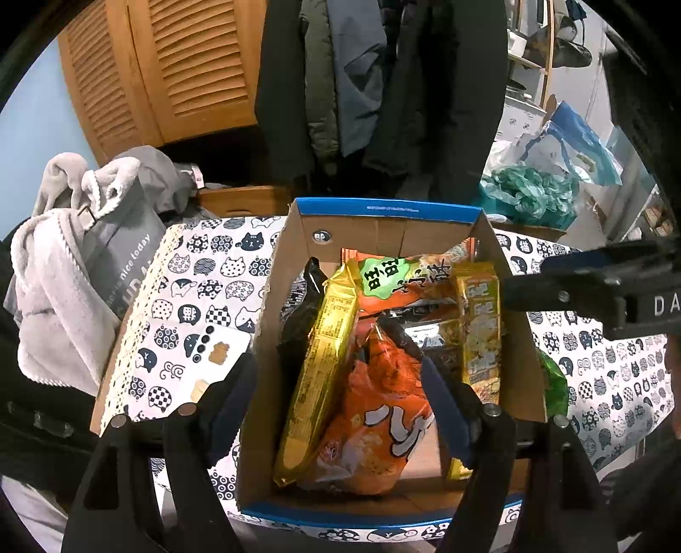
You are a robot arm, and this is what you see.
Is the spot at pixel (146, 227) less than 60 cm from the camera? yes
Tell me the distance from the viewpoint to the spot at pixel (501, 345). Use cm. Somewhere near 19.9 cm.
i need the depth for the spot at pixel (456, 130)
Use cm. Somewhere near 38.3 cm.
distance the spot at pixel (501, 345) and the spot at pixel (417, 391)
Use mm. Estimated: 97 mm.
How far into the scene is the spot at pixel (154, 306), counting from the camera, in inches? It's 13.0 in away.
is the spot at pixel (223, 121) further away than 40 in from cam no
